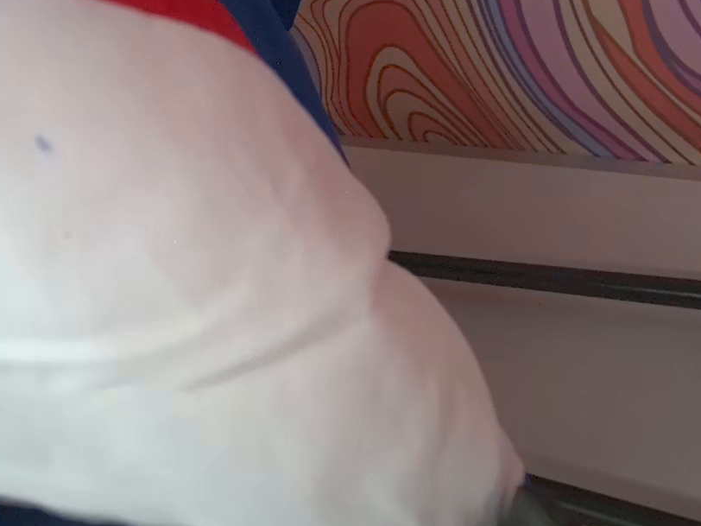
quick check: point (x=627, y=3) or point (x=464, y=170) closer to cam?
point (x=627, y=3)
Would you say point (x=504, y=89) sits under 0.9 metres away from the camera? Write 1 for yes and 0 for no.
1
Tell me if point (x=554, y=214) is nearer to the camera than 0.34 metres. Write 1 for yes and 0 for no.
0
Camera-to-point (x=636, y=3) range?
0.515 metres
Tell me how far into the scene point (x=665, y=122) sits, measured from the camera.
0.580 metres
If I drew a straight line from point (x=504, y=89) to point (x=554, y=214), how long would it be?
0.133 metres
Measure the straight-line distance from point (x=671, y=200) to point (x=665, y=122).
0.073 metres
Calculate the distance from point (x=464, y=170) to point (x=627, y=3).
0.198 metres
